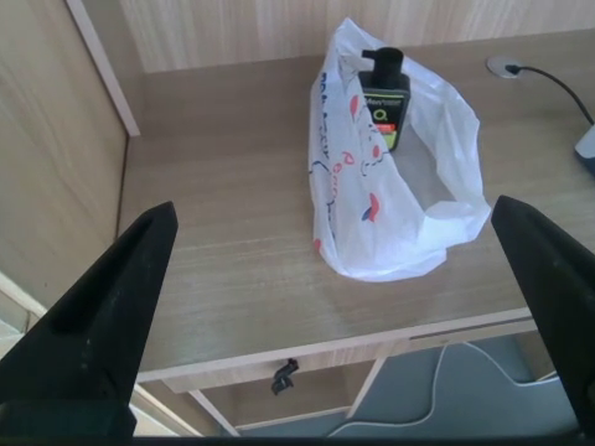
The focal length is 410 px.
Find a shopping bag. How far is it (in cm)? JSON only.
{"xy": [394, 198], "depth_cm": 34.3}
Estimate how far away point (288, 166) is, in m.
0.534
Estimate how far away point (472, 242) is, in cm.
47.2
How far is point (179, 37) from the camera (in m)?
0.605
